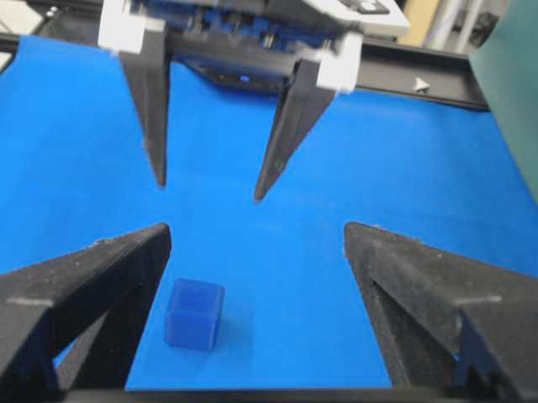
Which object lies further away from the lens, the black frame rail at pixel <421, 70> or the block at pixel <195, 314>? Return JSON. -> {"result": "black frame rail"}
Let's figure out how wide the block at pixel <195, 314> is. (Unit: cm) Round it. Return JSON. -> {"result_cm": 4}
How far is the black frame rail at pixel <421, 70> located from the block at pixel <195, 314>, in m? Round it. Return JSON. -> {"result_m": 0.59}
